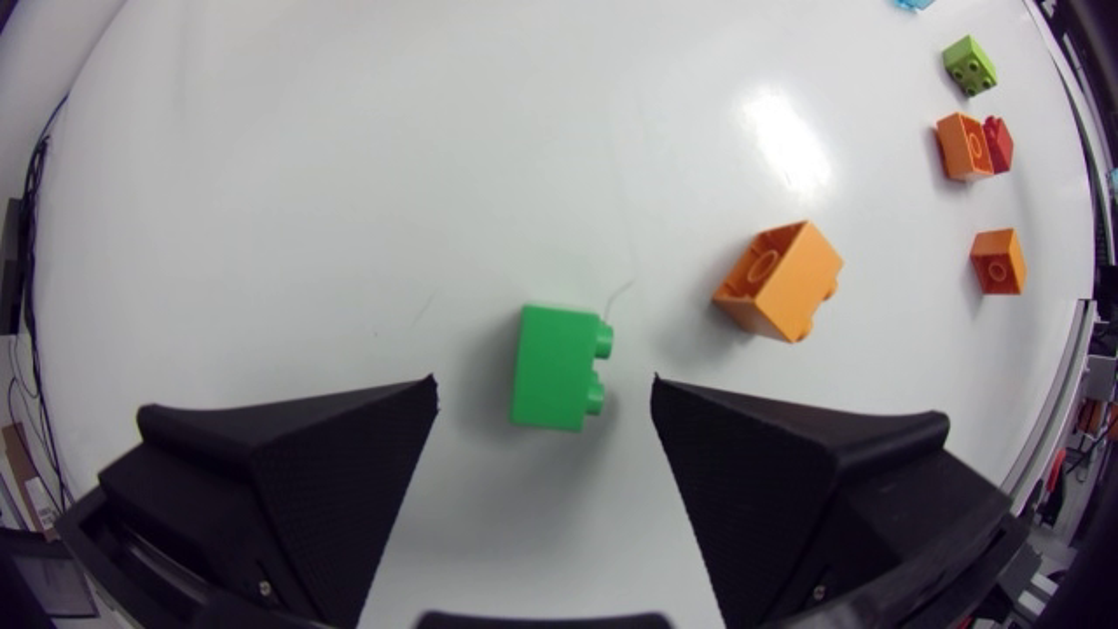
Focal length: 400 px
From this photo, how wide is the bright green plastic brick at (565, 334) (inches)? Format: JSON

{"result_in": 0.8}

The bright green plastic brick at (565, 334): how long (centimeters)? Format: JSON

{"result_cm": 3.1}

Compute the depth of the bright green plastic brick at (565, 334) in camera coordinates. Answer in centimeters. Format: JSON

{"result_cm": 9.8}

